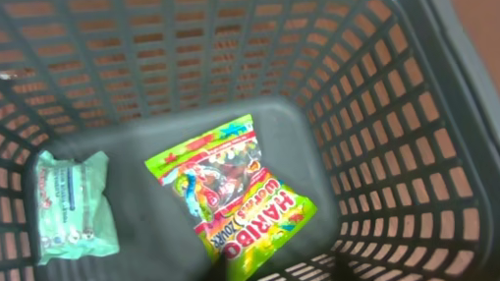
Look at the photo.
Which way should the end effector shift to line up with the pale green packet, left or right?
Left
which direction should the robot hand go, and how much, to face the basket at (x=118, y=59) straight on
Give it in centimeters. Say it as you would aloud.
Left by fourteen centimetres and up by two centimetres
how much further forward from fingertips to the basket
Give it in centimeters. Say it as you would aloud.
Twenty-three centimetres
